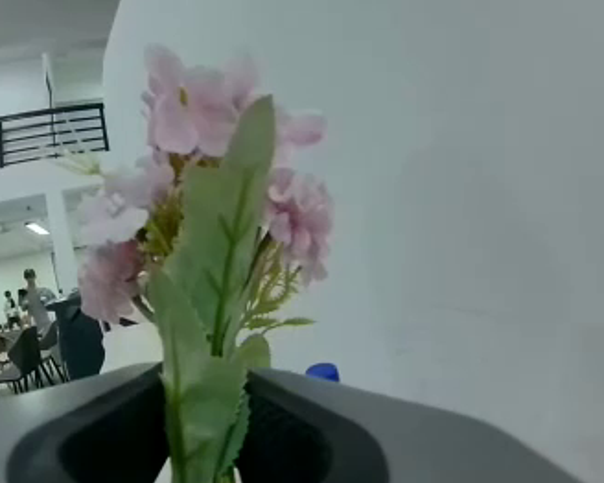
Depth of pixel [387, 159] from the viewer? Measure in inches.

14.5in

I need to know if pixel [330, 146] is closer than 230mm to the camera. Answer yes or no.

no

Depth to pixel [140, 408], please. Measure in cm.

6.9cm

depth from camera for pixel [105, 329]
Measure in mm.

1448mm

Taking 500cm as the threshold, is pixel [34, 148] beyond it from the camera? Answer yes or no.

no

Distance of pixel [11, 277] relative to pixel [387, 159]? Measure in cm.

580.9cm

